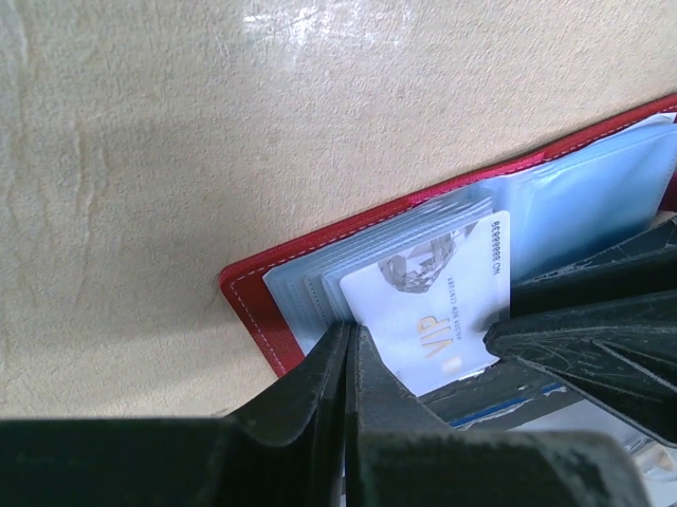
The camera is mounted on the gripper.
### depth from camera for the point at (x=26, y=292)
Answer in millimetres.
~109 mm

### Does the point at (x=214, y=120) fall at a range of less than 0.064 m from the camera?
nope

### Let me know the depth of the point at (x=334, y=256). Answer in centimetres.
~13.0 cm

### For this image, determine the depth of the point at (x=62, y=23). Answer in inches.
~2.9 in

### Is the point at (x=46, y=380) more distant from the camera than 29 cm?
nope

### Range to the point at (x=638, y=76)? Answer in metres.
~0.128 m

